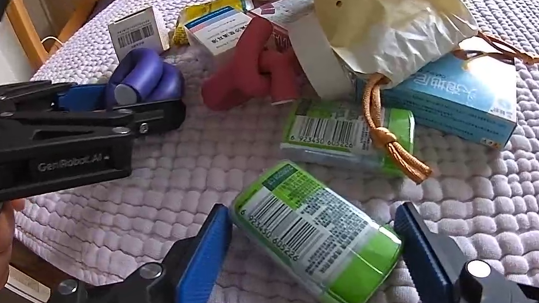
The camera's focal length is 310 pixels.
If the robot picked up the blue box located at x=458, y=99, would it need to carry it left or right to reach the pink roll? Return JSON.
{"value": "left"}
Is a finger opening of 70 millimetres too small for the green bottle? Return JSON.
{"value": false}
I need the blue box located at x=458, y=99 at the green bottle. Do I move it left or right in the picture? Return JSON.
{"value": "left"}
Hey, the place where the green bottle located at x=317, y=236 is: how would the paper bag located at x=374, y=0 have to move to get there, in the camera's left/right, up/down and forward/back? Report lengths in millimetres. A rough figure will do. Use signs: + is right and down and forward. Return JSON.
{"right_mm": -30, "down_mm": 106, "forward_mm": -44}
How far should the green pack located at x=347, y=131 move left/right, up/down and forward/back, in the camera's frame, to reach where the blue box located at x=458, y=99 is? Report lengths in millimetres. A rough figure will do. Use signs: + is right and down and forward. Return JSON.
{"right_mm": 59, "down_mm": -17, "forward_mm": 1}
